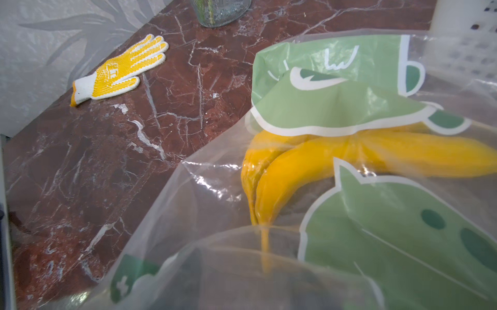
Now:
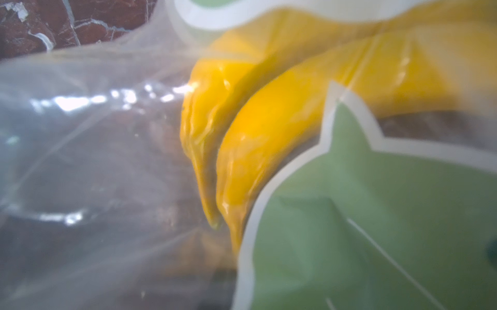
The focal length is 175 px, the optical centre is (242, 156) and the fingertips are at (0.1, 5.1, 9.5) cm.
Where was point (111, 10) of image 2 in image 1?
[179, 107]
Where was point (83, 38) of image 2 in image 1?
[161, 122]
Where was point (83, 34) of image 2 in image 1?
[162, 120]
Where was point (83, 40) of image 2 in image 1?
[162, 123]
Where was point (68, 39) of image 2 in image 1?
[152, 123]
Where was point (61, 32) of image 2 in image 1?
[148, 119]
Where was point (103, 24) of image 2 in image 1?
[174, 115]
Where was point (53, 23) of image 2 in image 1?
[143, 114]
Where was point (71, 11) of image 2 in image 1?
[154, 108]
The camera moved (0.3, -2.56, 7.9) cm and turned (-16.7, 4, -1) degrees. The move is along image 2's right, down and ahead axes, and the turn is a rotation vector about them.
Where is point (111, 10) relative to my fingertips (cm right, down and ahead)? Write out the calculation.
In image 1: (179, 107)
Lens distortion: small
Corrected for the turn = (179, 107) rotated by (16.7, -4, 1) degrees = (156, 41)
Disparity in x = 156 - 111 = 45 px
Pixels from centre = 156 - 242 = -86 px
Depth = (focal length * move right - pixels from centre * move ahead) / disparity = (175 * 0.3 - (-86) * 7.9) / 45 = (52.5 - (-679.4)) / 45 = 731.9 / 45 = 16.3 cm
Right of the camera ≈ -12.3 cm
Down from the camera ≈ -12.8 cm
From the fingertips = (right, down, depth) - fingertips = (-12.3, -12.8, 16.3) - (0.1, 5.1, 9.5) = (-12.4, -17.9, 6.8) cm
Is that point where the fingertips would close? no
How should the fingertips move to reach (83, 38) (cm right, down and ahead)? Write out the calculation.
In image 1: (161, 122)
Lens distortion: small
Corrected for the turn = (161, 122) rotated by (16.7, -4, 1) degrees = (136, 60)
Disparity in x = 136 - 83 = 53 px
Pixels from centre = 136 - 242 = -106 px
Depth = (focal length * move right - pixels from centre * move ahead) / disparity = (175 * 0.3 - (-106) * 7.9) / 53 = (52.5 - (-837.4)) / 53 = 889.9 / 53 = 16.8 cm
Right of the camera ≈ -15.4 cm
Down from the camera ≈ -10.6 cm
From the fingertips = (right, down, depth) - fingertips = (-15.4, -10.6, 16.8) - (0.1, 5.1, 9.5) = (-15.5, -15.7, 7.3) cm
Is that point where the fingertips would close? no
